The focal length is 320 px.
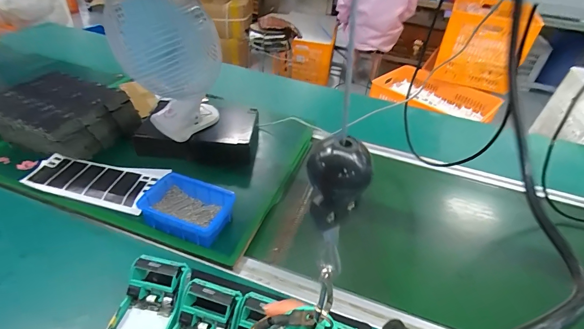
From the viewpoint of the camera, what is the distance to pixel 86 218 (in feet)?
1.936

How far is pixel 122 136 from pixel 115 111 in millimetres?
56

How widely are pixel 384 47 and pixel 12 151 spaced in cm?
250.5

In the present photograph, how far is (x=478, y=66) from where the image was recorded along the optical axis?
2.127 meters

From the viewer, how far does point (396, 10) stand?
7.768ft

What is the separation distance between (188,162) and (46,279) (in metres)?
0.320

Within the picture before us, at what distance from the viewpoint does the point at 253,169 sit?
0.758 metres

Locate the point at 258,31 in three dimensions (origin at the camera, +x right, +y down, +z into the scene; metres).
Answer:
(-0.232, -0.925, 2.257)

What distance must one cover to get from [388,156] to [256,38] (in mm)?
1744

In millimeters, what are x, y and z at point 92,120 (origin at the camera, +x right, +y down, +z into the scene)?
(-416, -91, 675)

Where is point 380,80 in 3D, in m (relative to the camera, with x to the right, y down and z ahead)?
(0.601, -0.565, 2.191)

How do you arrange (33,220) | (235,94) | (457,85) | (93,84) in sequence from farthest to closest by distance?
(457,85)
(235,94)
(93,84)
(33,220)

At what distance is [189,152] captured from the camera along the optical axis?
2.314ft

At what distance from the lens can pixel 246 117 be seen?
31.77 inches

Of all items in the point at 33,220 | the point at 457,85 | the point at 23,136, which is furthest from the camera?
the point at 457,85

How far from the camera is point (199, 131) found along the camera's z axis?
727 millimetres

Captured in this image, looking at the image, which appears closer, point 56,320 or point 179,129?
point 56,320

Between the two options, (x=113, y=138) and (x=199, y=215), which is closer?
(x=199, y=215)

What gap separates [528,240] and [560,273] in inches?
3.00

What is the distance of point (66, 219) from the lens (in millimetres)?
592

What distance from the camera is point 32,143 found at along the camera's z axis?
681 millimetres

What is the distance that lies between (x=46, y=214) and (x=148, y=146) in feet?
0.724

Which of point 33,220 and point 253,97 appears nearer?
point 33,220
